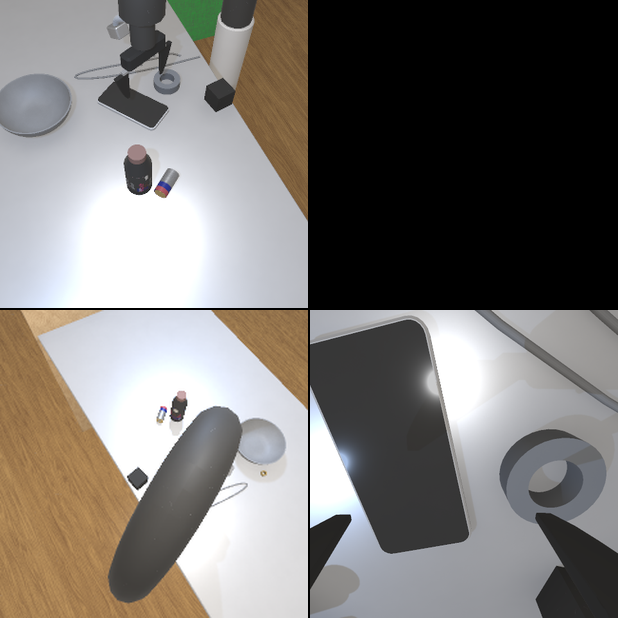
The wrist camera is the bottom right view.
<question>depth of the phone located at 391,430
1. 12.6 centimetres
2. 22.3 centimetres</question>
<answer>1</answer>
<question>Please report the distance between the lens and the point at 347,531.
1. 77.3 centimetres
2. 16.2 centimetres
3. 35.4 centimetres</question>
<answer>2</answer>
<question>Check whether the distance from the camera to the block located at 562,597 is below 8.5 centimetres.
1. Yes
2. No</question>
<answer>2</answer>
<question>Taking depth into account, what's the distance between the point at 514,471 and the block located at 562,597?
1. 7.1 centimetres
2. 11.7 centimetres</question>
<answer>2</answer>
